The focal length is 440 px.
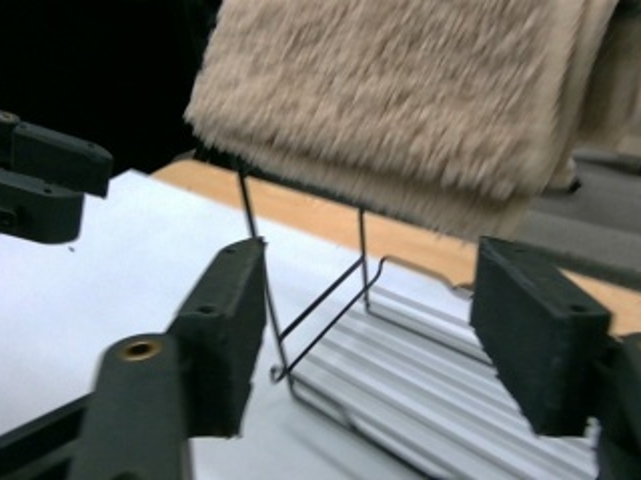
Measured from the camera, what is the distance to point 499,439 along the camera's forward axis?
0.288m

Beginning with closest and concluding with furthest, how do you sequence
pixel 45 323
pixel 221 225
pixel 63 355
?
pixel 63 355, pixel 45 323, pixel 221 225

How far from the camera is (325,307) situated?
1.333ft

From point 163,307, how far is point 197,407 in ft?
1.250

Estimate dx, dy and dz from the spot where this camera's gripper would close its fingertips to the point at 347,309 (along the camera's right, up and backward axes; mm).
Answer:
(11, -52, -255)

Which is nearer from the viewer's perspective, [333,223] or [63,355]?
[63,355]

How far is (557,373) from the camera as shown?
2.73 inches

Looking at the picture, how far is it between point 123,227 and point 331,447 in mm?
404

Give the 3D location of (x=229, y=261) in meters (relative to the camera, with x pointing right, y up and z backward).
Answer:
(-0.019, -0.004, -0.090)

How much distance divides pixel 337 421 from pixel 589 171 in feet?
5.966

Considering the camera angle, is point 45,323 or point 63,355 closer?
point 63,355

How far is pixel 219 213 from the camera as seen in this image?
567 millimetres

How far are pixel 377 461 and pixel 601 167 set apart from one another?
1.870 metres

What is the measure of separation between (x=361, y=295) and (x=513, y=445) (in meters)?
0.157

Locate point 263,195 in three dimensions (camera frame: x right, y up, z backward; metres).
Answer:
(-0.081, 0.065, -0.627)

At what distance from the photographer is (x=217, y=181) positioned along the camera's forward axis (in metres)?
0.680

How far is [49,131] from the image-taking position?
199 mm

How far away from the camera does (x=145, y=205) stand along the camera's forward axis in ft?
1.979

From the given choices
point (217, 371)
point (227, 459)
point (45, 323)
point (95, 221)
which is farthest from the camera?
point (95, 221)

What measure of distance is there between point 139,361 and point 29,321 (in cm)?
45.4

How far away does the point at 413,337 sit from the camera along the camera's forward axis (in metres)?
0.365

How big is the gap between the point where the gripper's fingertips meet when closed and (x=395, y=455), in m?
0.225

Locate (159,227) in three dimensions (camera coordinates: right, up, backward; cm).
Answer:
(-20.3, 1.7, -55.4)

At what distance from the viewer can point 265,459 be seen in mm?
295

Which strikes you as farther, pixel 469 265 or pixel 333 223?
pixel 333 223

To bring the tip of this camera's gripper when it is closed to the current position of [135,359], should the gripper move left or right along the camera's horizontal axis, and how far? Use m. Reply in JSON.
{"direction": "left", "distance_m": 0.040}

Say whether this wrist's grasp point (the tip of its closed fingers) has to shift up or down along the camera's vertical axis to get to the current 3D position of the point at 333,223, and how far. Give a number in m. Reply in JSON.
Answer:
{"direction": "up", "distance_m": 0.028}
